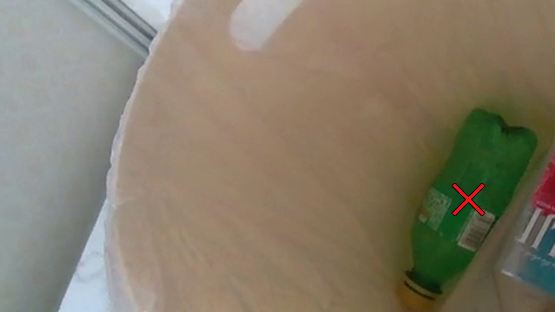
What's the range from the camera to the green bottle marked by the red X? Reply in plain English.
37.7 centimetres from the camera.

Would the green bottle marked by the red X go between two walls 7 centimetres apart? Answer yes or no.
Yes

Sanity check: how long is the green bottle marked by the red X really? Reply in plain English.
It's 15.9 centimetres long.

